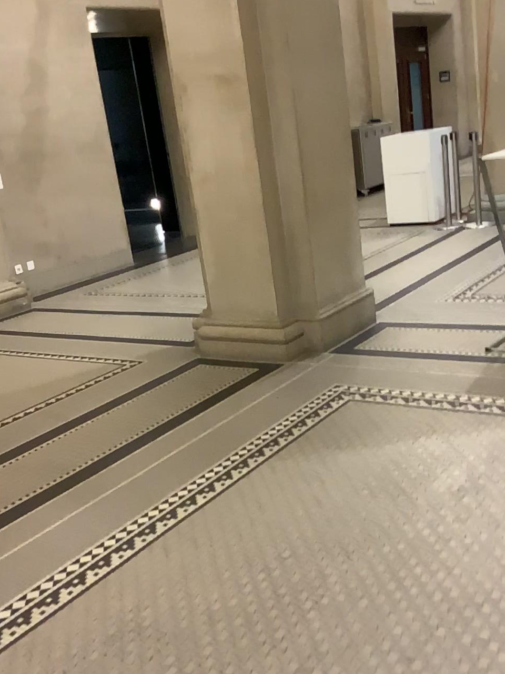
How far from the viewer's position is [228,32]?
487cm

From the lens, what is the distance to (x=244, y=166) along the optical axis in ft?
16.5

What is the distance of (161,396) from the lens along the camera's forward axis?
4.80 meters

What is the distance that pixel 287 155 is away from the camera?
16.4 feet

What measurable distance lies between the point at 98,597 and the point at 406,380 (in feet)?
7.37

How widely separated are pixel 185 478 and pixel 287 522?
67 centimetres

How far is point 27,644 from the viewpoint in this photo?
2617 mm

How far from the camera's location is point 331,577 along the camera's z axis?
9.05 feet

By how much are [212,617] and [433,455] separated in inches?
53.4

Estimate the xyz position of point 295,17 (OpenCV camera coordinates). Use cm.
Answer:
(25, -183, 486)

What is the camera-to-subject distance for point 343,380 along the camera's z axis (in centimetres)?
464

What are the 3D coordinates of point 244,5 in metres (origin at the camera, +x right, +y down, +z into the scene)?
(-0.04, -1.88, 4.82)

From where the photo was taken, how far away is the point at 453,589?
2.59 meters

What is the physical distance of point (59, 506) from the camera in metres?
3.61

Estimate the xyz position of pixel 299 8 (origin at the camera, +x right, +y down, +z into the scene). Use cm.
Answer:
(27, -187, 486)
